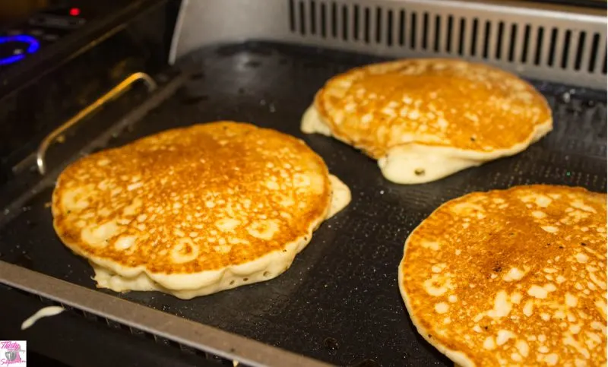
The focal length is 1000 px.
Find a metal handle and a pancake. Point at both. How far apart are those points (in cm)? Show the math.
Metal handle: at (87, 112), depth ≈ 50.1 cm
Pancake: at (195, 208), depth ≈ 44.3 cm
Gap in the image plane ≈ 7.7 cm
Depth gap = 50.1 − 44.3 = 5.8 cm
Total distance = √(gap in the image plane² + depth gap²) = √(7.7² + 5.8²) = 9.6 cm
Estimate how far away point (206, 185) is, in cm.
45.4
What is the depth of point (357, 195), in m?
0.472
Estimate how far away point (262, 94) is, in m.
0.547
